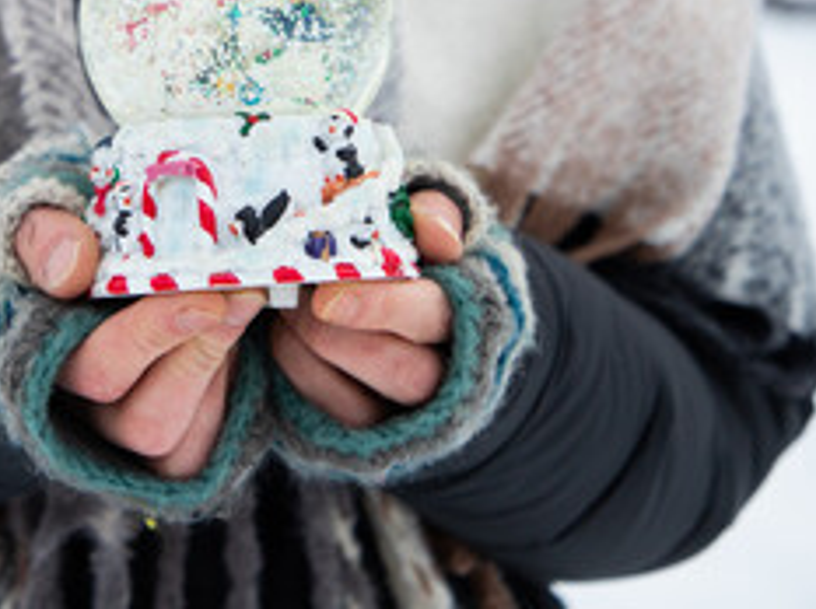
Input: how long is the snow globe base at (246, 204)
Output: 9.5 cm
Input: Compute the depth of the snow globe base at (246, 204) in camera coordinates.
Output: 52.3 cm
